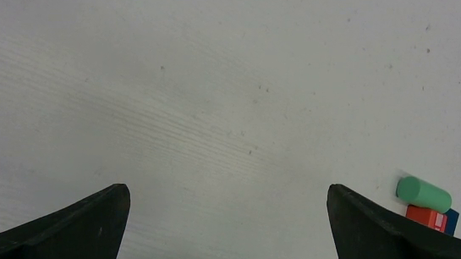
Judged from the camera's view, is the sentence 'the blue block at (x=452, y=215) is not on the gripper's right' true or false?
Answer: false
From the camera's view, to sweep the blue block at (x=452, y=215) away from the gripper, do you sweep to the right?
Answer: yes
